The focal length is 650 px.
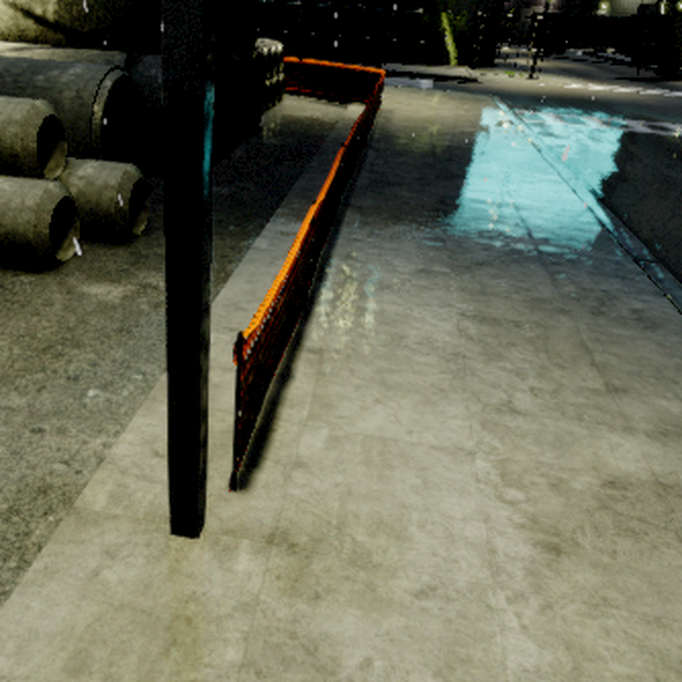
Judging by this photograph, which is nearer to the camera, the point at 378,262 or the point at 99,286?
the point at 99,286

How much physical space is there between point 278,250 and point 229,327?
2332 mm

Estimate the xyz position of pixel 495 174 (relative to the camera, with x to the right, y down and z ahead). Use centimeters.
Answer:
(302, -334, 1347)

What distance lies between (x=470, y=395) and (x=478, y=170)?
9.17 metres

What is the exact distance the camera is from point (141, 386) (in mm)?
5375

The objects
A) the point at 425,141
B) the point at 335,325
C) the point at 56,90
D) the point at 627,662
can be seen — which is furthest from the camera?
the point at 425,141

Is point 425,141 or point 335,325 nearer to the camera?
point 335,325

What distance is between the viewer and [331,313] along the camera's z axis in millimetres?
6745

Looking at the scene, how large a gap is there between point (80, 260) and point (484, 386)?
501 cm

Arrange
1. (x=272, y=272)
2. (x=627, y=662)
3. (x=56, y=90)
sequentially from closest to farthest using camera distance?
1. (x=627, y=662)
2. (x=272, y=272)
3. (x=56, y=90)

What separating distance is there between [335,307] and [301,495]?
3005 millimetres

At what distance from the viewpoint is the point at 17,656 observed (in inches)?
116

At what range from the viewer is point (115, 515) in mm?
3835

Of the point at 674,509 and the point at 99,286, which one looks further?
the point at 99,286

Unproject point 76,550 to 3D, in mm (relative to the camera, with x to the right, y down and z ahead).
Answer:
(-1497, 1179, 3557)

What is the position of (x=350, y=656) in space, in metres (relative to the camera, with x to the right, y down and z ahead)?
(0.03, 1.54, 3.23)

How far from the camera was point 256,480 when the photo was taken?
14.1ft

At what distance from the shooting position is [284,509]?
4.08 m

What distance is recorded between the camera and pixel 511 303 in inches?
295

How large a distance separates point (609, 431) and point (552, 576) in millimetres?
1813

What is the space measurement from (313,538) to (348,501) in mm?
413

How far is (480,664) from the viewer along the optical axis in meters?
3.30

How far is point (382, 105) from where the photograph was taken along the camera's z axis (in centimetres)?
2171
